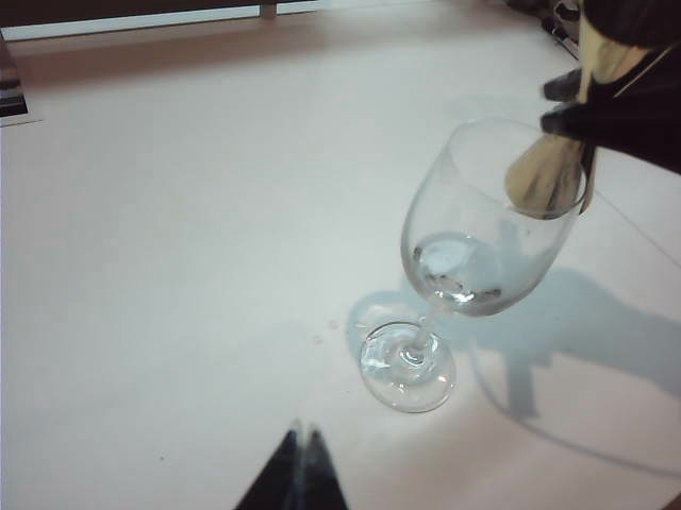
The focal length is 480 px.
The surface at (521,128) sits 23.3 cm from the camera.
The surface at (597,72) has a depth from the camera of 21.7 cm.
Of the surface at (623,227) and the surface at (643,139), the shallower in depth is the surface at (643,139).
